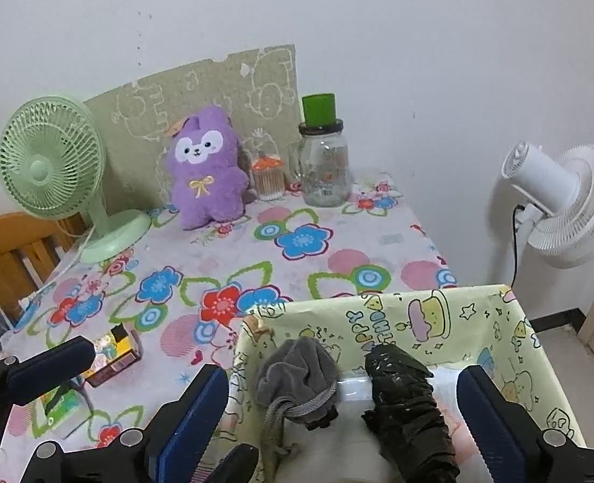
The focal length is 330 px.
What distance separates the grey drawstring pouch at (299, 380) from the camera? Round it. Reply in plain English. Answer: It's 0.19 m away.
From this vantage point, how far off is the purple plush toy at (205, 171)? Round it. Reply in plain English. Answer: Estimated at 0.55 m.
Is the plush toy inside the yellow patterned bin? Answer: No, it's on the table.
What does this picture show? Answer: A table with a flowery cloth holds a green fan, a purple plush toy, jars, small boxes and a yellow patterned bin with a grey pouch and a black wrapped bundle in it, with a white fan off to the right and dark gripper parts along the bottom.
